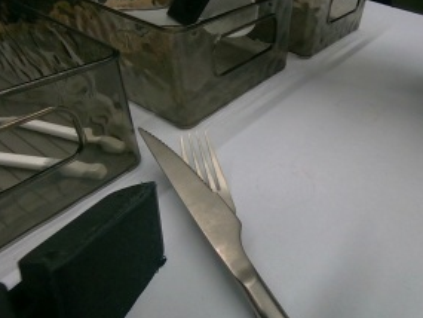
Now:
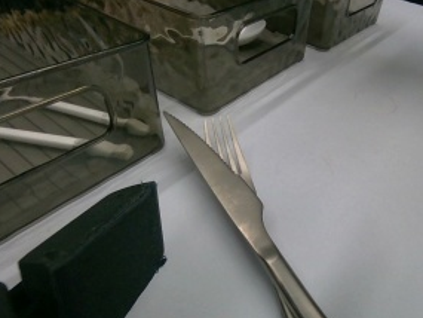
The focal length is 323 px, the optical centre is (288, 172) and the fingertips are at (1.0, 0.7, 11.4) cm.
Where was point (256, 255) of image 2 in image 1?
[234, 278]
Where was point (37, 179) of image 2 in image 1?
[5, 203]
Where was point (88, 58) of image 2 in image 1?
[53, 78]
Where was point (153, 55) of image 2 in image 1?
[127, 70]
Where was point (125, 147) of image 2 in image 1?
[98, 166]
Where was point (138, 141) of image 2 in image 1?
[113, 159]
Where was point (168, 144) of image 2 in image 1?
[144, 161]
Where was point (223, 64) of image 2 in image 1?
[201, 77]
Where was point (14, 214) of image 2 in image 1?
out of view
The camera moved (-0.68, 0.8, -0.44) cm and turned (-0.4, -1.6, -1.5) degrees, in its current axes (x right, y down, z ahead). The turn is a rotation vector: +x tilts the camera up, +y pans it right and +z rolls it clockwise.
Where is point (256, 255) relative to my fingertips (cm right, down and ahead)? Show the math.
In image 1: (234, 278)
Lens distortion: small
Corrected for the turn = (234, 278) rotated by (0.4, 1.6, 1.5) degrees = (241, 274)
Disparity in y = 274 - 255 = 19 px
Pixels from centre = 274 - 172 = 102 px
Depth = (focal length * move down - pixels from centre * move ahead) / disparity = (323 * 0.8 - 102 * (-0.44)) / 19 = (258.4 - (-44.88)) / 19 = 303.28 / 19 = 16.0 cm
Right of the camera = (x - centre x) * depth / focal length = (256 - 288) * 16.0 / 323 = -1.6 cm
Down from the camera = (y - centre y) * depth / focal length = (255 - 172) * 16.0 / 323 = 4.1 cm
Offset = (right, down, depth) - fingertips = (-1.6, 4.1, 16.0) - (1.0, 0.7, 11.4) = (-2.6, 3.4, 4.6) cm
Between the fingers? no
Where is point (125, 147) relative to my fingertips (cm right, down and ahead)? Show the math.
In image 1: (98, 166)
Lens distortion: small
Corrected for the turn = (98, 166) rotated by (0.4, 1.6, 1.5) degrees = (110, 159)
Disparity in x = 110 - 125 = -15 px
Pixels from centre = 110 - 288 = -178 px
Depth = (focal length * move right - pixels from centre * move ahead) / disparity = (323 * (-0.68) - (-178) * (-0.44)) / (-15) = (-219.64 - 78.32) / (-15) = -297.96 / (-15) = 19.9 cm
Right of the camera = (x - centre x) * depth / focal length = (125 - 288) * 19.9 / 323 = -10.0 cm
Down from the camera = (y - centre y) * depth / focal length = (147 - 172) * 19.9 / 323 = -1.5 cm
Offset = (right, down, depth) - fingertips = (-10.0, -1.5, 19.9) - (1.0, 0.7, 11.4) = (-11.0, -2.2, 8.5) cm
Between the fingers? no
